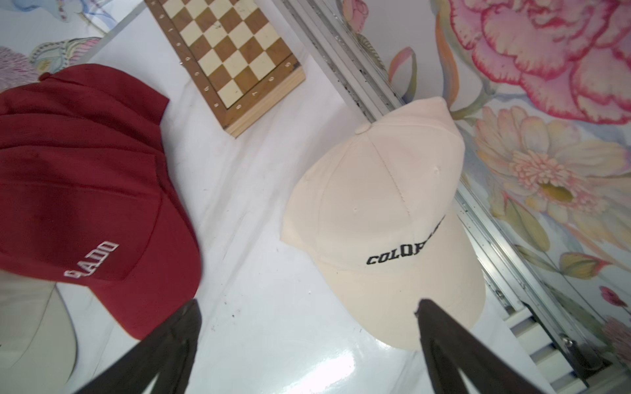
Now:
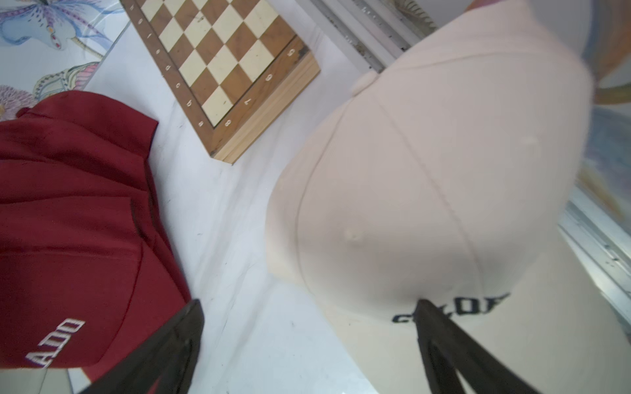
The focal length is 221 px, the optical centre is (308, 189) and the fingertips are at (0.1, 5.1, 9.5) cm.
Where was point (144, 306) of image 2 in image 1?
[162, 239]
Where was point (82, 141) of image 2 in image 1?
[112, 107]
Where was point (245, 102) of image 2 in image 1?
[253, 94]
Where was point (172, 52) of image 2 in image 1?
[192, 47]
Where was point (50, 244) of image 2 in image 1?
[95, 184]
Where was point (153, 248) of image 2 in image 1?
[169, 196]
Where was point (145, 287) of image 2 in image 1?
[163, 224]
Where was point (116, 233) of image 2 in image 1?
[143, 182]
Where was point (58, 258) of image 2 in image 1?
[100, 195]
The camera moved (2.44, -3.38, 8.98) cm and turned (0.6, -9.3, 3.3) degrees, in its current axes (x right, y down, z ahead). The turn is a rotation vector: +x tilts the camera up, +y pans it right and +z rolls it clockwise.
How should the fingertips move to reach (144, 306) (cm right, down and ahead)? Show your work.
Match in image 1: (162, 239)
Lens distortion: small
Corrected for the turn = (162, 239) rotated by (-0.6, 9.3, -3.3) degrees = (211, 244)
Disparity in x = 211 - 144 = 67 px
Pixels from centre = 211 - 308 = -97 px
Depth = (focal length * move right - pixels from centre * move ahead) / disparity = (221 * 2.44 - (-97) * 8.98) / 67 = (539.24 - (-871.06)) / 67 = 1410.3 / 67 = 21.0 cm
Right of the camera: about -15.6 cm
Down from the camera: about 10.5 cm
From the fingertips = (right, down, depth) - fingertips = (-15.6, 10.5, 21.0) - (0.1, 5.1, 9.5) = (-15.7, 5.4, 11.5) cm
Would the fingertips close on that exact spot? no
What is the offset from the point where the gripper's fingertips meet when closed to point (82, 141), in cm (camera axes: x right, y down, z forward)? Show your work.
Match in image 1: (112, 107)
Lens distortion: small
Corrected for the turn = (112, 107) rotated by (-0.6, 9.3, -3.3) degrees = (165, 128)
Disparity in x = 165 - 82 = 83 px
Pixels from centre = 165 - 308 = -143 px
Depth = (focal length * move right - pixels from centre * move ahead) / disparity = (221 * 2.44 - (-143) * 8.98) / 83 = (539.24 - (-1284.14)) / 83 = 1823.38 / 83 = 22.0 cm
Right of the camera: about -22.6 cm
Down from the camera: about -4.3 cm
From the fingertips = (right, down, depth) - fingertips = (-22.6, -4.3, 22.0) - (0.1, 5.1, 9.5) = (-22.7, -9.4, 12.5) cm
Would the fingertips close on that exact spot? no
